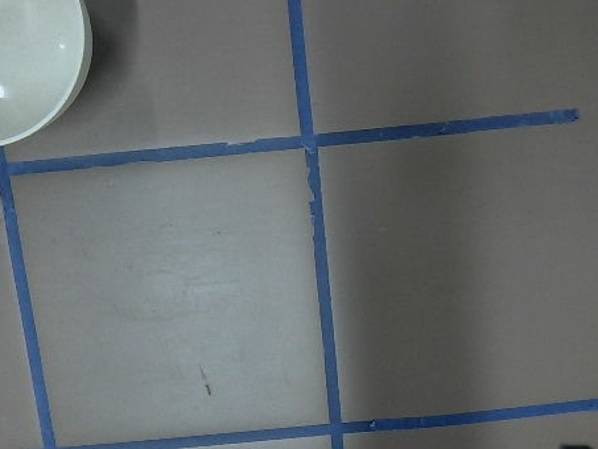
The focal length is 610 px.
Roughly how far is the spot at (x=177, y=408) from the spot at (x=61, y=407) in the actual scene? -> About 9.6 cm.
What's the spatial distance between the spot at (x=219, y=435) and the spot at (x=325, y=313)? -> About 13.7 cm.
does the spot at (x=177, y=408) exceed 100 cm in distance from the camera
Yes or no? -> No.
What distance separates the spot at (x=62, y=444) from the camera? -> About 51.2 cm.
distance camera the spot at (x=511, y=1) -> About 44.8 cm.
